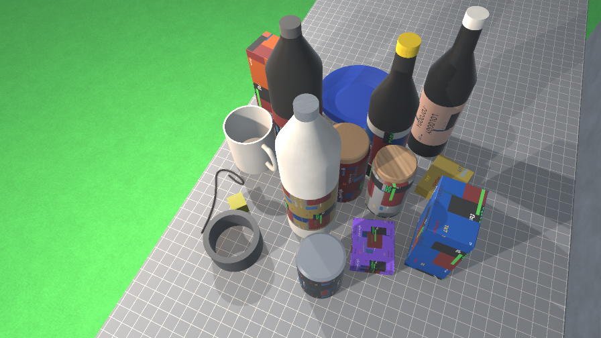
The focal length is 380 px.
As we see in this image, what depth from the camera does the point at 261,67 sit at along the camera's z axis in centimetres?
72.0

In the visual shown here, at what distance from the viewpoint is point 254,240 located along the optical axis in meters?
0.623

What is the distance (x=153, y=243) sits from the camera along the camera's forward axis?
1344 millimetres

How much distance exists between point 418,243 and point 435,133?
0.759 feet

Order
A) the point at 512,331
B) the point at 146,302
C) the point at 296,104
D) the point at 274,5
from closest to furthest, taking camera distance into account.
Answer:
1. the point at 296,104
2. the point at 512,331
3. the point at 146,302
4. the point at 274,5

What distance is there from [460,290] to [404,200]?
170 mm

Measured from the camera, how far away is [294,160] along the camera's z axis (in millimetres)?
468

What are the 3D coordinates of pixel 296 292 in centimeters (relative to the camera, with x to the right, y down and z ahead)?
(-0.7, 20.5, 62.2)

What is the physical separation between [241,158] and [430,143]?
0.359 meters

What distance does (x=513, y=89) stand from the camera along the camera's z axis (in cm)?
83.1

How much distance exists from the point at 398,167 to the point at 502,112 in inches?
14.78

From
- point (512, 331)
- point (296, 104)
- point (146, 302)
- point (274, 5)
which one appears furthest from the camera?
point (274, 5)

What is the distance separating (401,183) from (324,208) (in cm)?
12.6

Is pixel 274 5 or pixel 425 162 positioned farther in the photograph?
pixel 274 5

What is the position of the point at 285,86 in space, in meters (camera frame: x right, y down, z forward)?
(-0.022, -0.121, 0.551)

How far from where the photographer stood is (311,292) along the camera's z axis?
0.587 m

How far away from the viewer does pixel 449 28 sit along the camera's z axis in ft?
3.108

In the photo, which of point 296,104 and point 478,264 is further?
point 478,264

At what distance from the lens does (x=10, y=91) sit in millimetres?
1784

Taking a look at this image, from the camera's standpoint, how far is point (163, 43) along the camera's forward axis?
1.912 m

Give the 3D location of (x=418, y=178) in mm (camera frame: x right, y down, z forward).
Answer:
(228, 18, 725)

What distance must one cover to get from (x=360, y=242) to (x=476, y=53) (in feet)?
1.889

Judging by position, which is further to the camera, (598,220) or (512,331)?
(598,220)
